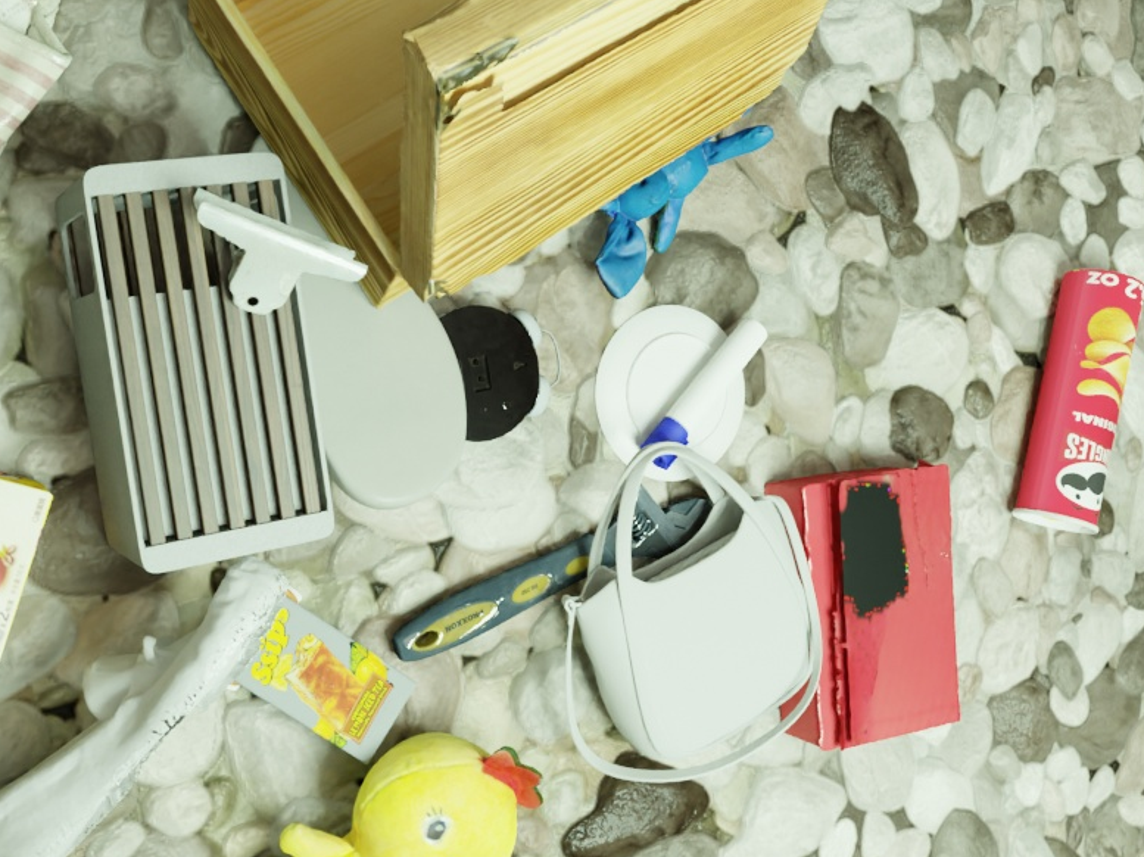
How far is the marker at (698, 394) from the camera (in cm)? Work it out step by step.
Edge pixels: (762, 324), (654, 464)
Physical span across the view ≈ 13.4 cm
Span in the image = √((762 - 654)² + (464 - 324)²) = 177 px
Focal length ≈ 1350 px
Depth = focal length × physical span / span in the image = 1350 × 13.4 / 177 = 102.2 cm
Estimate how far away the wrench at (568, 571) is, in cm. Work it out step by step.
Edge pixels: (395, 651), (708, 501)
Physical span across the view ≈ 25.2 cm
Span in the image = √((708 - 395)² + (651 - 501)²) = 347 px
Depth = focal length × physical span / span in the image = 1350 × 25.2 / 347 = 98.0 cm
